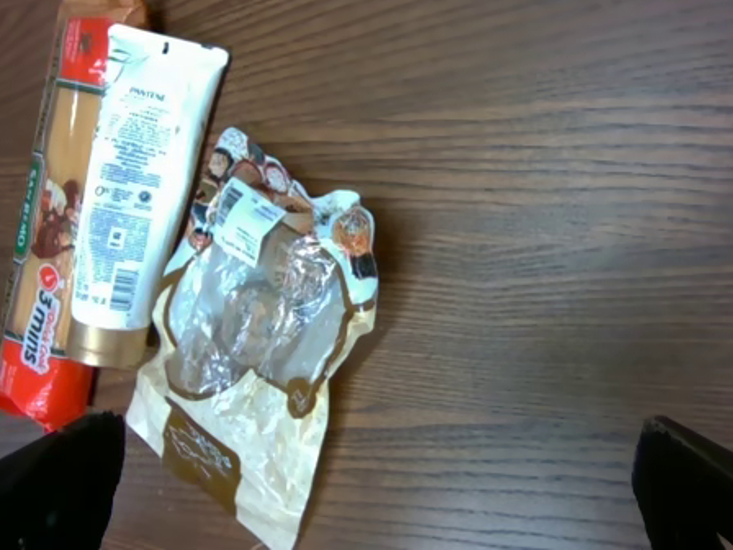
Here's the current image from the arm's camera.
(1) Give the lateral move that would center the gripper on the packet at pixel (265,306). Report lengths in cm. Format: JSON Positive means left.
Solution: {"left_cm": 6}
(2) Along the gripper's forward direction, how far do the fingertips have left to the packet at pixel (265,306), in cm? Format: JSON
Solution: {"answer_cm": 18}
